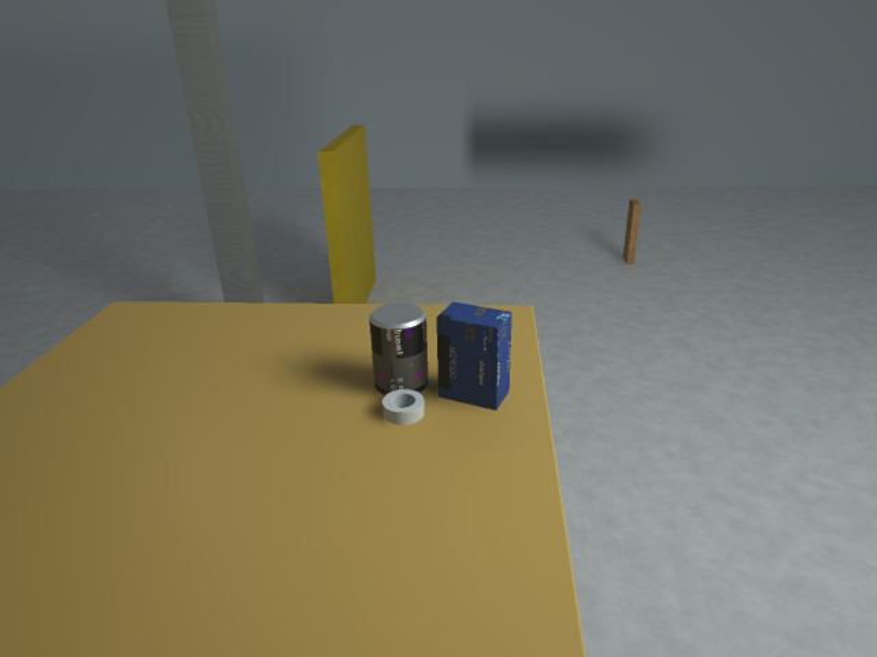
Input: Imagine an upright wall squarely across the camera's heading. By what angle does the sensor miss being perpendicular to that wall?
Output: ~63 deg
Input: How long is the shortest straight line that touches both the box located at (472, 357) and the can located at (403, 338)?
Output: ~0.9 inches
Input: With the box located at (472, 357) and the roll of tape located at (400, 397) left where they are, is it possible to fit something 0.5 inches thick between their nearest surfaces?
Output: yes
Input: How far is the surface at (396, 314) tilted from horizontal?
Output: ~0 deg
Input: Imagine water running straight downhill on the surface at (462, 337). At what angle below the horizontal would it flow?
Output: ~90 deg
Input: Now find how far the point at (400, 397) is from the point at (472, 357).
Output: ~4.3 inches
